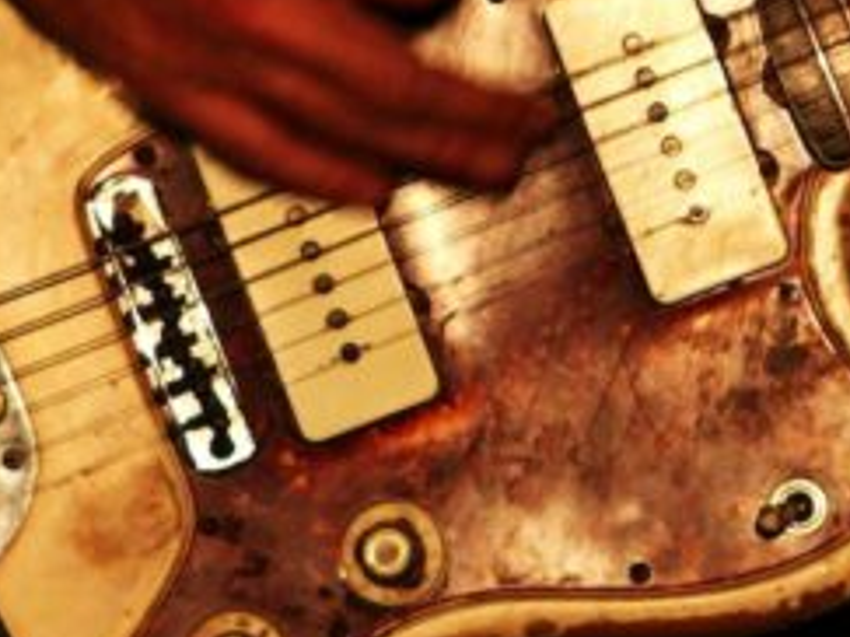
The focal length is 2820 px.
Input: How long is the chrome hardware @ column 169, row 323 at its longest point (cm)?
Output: 8.5 cm
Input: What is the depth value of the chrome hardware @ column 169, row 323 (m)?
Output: 0.764 m
